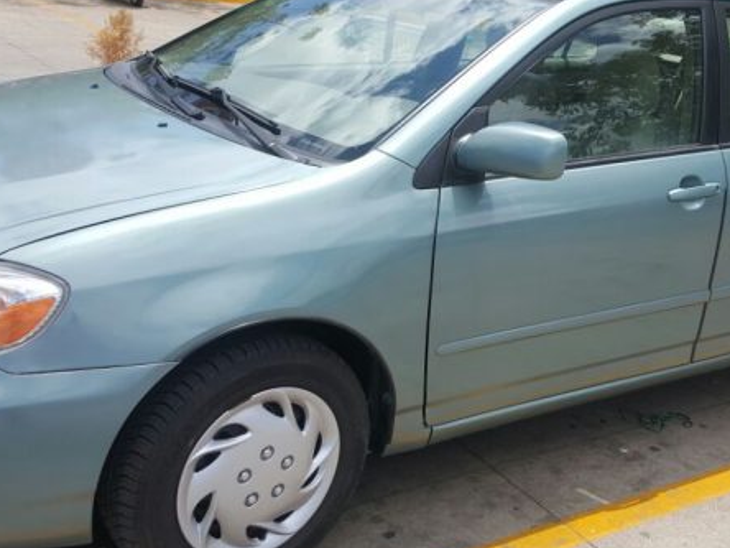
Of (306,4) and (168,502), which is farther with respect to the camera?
(306,4)

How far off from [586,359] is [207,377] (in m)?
1.33

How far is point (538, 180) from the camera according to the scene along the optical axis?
9.61 feet

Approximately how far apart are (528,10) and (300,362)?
136cm

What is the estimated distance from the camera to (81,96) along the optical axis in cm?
344

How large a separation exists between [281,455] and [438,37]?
1373mm

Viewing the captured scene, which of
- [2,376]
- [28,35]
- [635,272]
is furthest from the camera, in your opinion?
[28,35]

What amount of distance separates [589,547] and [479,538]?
34 cm

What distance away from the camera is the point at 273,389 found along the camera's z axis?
2699 mm

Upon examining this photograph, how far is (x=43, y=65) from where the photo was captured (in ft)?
33.9

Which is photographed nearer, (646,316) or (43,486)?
(43,486)

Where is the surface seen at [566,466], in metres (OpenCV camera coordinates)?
(0.71, 0.68, 3.71)

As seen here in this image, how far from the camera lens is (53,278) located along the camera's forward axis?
7.92 feet

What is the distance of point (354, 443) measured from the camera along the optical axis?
293 centimetres

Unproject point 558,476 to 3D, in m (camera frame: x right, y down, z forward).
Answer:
(0.67, 0.70, 3.64)

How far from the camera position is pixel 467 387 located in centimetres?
311

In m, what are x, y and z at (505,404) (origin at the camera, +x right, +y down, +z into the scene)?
(0.44, 0.40, 3.26)

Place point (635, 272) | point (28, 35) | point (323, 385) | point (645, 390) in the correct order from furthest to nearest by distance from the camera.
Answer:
point (28, 35) > point (645, 390) > point (635, 272) > point (323, 385)

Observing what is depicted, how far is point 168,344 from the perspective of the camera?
248cm

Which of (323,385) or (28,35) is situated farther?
(28,35)

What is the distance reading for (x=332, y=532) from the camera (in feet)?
10.5

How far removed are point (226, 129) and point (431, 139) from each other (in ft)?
2.03

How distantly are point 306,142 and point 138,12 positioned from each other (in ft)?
44.3
